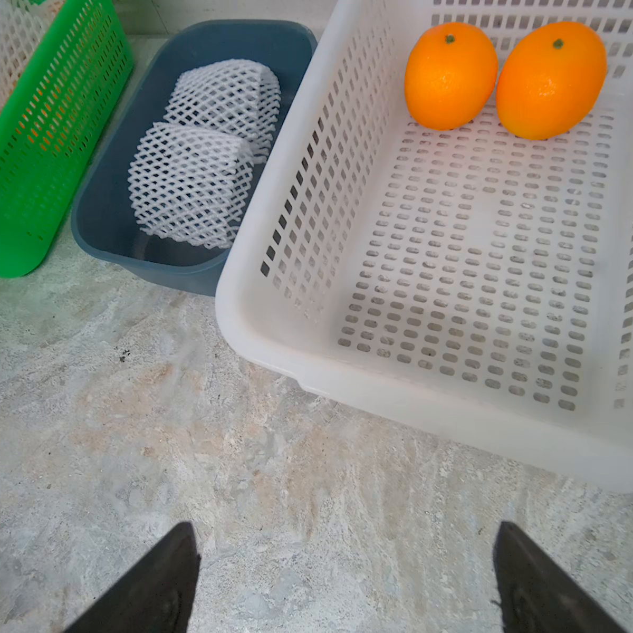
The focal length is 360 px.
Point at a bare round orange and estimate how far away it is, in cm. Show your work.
Location: (452, 69)
Opposite edges: (407, 66), (494, 86)
Size in pixels = √((494 − 407)² + (86 − 66)²) = 89 px
Actual size ≈ 7.3 cm
Distance from the camera = focal length × actual size / size in pixels = 360 × 7.3 / 89 = 29.5 cm
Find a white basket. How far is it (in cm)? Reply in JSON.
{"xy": [572, 299], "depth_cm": 25.9}
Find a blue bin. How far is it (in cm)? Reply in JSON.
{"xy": [279, 47], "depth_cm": 33.8}
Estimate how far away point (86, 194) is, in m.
0.297
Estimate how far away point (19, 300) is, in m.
0.360
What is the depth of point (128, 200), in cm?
32.4
